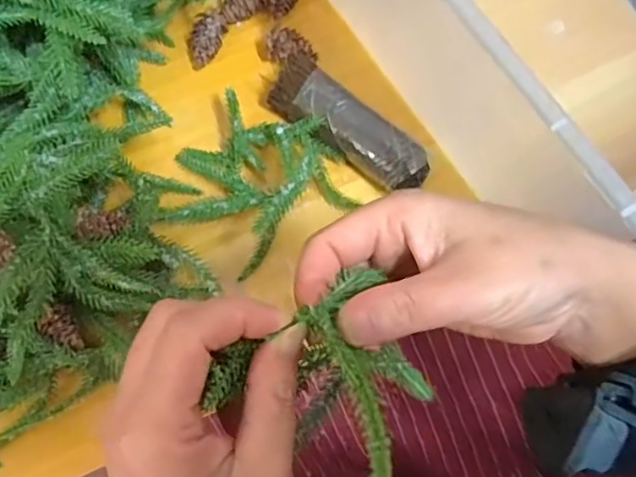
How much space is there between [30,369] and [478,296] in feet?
0.794

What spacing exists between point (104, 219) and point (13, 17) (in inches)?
4.57

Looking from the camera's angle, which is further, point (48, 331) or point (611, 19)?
point (611, 19)

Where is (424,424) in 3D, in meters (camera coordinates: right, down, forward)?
(0.072, 0.130, 0.410)

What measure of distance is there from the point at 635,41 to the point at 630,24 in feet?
0.042

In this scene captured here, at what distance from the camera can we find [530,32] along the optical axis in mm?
441

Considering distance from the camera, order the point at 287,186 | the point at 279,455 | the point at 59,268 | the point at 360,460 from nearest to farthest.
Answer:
the point at 279,455 → the point at 59,268 → the point at 287,186 → the point at 360,460

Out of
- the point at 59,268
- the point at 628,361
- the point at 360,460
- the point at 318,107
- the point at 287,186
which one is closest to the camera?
the point at 628,361

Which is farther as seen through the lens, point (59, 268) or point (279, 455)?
point (59, 268)

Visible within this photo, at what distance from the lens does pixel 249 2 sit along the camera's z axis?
398 millimetres

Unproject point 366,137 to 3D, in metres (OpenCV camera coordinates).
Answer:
(0.028, -0.062, 0.368)

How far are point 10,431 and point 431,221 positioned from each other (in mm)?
267

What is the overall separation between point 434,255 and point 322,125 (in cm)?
17.3

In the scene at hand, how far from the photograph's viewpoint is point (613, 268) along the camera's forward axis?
23.0 cm

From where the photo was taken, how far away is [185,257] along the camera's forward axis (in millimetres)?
344

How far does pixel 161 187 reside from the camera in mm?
363

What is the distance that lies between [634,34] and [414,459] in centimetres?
33.0

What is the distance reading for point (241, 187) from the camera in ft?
1.190

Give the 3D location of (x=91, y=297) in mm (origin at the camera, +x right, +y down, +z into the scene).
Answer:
(-124, 32, 306)

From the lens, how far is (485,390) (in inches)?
15.58

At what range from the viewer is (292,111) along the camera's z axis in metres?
0.383

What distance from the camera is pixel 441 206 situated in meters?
0.227

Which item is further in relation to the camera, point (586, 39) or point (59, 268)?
point (586, 39)
